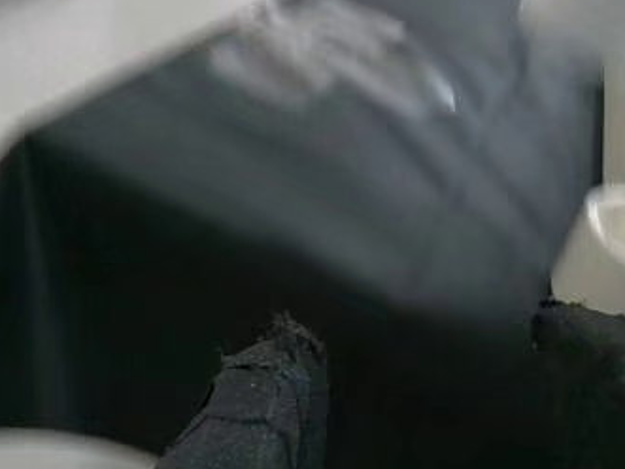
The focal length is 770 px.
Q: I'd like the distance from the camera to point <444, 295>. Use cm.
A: 29
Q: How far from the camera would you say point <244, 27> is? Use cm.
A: 44
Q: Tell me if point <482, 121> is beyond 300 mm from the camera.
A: yes
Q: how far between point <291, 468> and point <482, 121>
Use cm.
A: 37
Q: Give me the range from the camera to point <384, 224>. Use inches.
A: 13
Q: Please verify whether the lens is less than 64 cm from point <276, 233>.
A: yes
